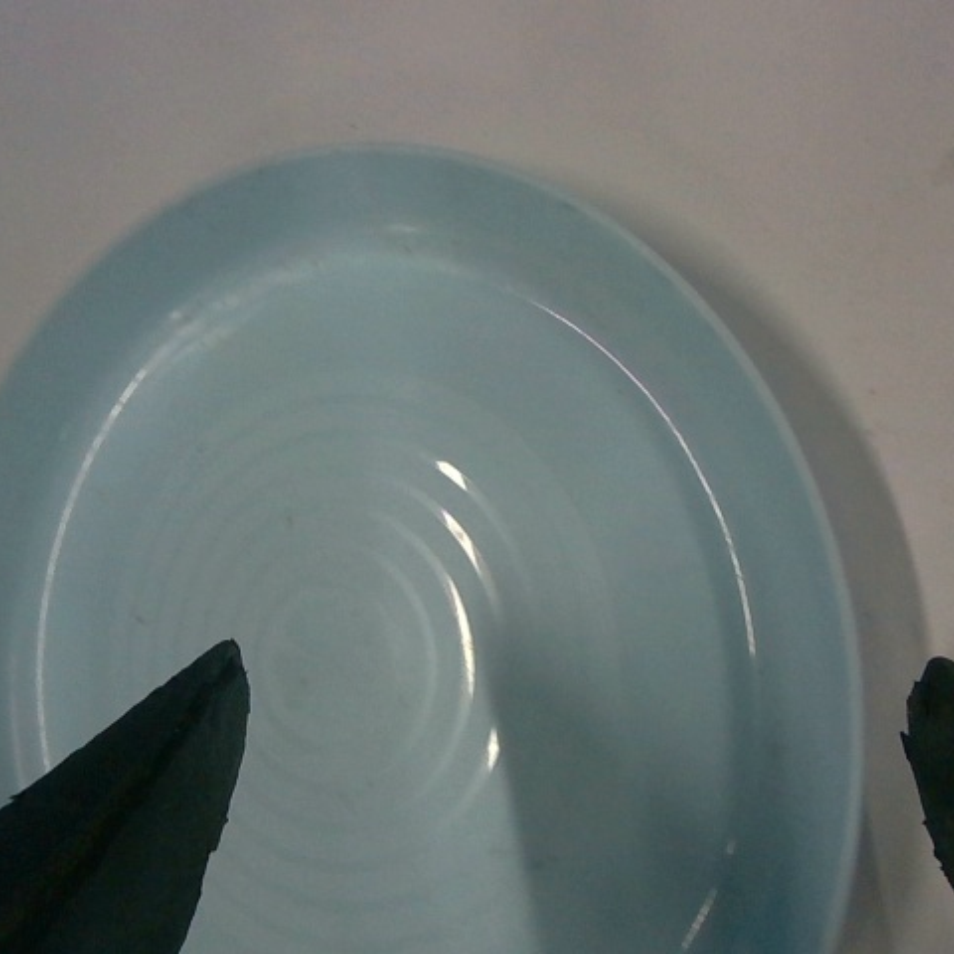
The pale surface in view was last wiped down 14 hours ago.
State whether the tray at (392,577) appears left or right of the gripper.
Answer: Looks like left.
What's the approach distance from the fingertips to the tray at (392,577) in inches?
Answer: The tray at (392,577): 1.6 in.
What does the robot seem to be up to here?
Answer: The gripper seems to be open over a dish, perhaps about to pick it up or place something on it.
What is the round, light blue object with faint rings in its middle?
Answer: A plate or shallow dish
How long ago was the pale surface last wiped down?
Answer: It was last wiped down 14 hours ago.
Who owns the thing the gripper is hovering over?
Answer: The photo can't show who it belongs to.
